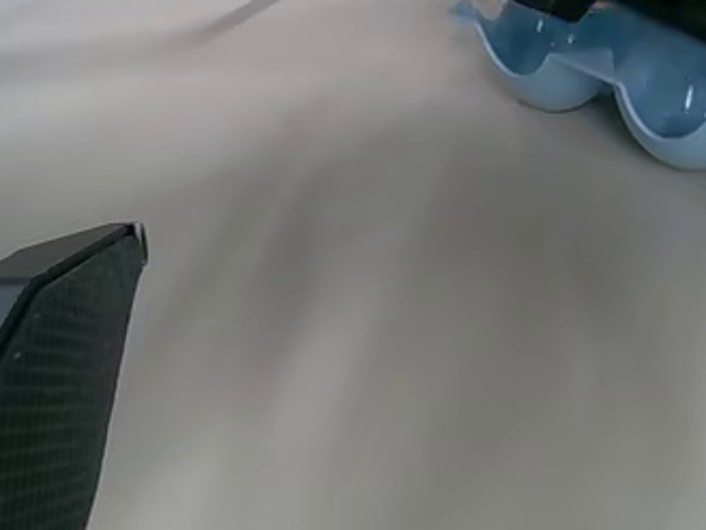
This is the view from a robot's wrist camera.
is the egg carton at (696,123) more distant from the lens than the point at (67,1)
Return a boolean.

False

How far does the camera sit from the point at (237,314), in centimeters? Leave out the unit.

21.5

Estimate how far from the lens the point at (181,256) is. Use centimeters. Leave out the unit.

22.8

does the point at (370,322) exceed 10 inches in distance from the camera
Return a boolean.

False

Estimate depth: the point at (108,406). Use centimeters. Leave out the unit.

9.5

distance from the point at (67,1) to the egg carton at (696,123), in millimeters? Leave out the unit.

228

